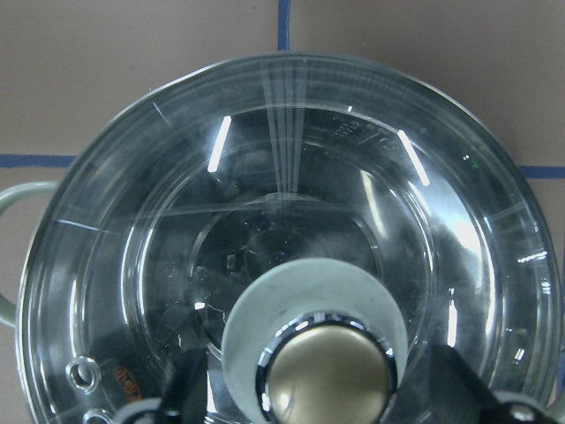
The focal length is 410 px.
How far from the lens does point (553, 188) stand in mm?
328

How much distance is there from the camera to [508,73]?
31.9cm

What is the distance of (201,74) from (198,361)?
4.54 inches

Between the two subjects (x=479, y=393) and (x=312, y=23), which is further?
(x=312, y=23)

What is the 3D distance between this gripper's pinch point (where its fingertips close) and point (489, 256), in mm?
100

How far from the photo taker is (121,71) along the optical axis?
29.9cm

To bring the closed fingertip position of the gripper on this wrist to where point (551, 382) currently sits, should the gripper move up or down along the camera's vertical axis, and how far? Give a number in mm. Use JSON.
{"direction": "down", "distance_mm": 21}

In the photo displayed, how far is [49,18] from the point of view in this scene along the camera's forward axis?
0.963 ft

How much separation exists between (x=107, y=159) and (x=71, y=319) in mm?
73

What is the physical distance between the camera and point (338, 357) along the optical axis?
0.409 ft

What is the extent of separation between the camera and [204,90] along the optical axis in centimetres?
17.9

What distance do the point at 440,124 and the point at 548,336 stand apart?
0.357 feet

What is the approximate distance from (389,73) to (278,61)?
48 mm

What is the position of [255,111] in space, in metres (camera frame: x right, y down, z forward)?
(-0.014, -0.047, 0.192)

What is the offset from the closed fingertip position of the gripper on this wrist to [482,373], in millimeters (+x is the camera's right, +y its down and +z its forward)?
(85, 21, 40)

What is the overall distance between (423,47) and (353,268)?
23.5cm

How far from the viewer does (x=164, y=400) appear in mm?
114

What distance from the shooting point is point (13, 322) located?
185mm

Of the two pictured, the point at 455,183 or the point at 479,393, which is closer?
the point at 479,393

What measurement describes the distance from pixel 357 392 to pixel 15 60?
32.1 cm

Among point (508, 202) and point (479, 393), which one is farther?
point (508, 202)

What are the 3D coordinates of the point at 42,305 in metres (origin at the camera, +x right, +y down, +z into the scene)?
(-0.105, 0.040, 0.175)

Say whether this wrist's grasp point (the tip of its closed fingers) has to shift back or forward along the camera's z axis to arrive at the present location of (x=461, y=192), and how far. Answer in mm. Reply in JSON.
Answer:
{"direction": "forward", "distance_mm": 35}

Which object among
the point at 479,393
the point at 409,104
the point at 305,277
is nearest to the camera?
the point at 479,393

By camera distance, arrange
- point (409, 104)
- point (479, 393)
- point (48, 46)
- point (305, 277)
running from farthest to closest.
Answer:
1. point (48, 46)
2. point (409, 104)
3. point (305, 277)
4. point (479, 393)

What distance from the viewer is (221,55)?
303 mm

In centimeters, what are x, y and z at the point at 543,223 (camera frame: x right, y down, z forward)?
(11.5, 0.5, 18.2)
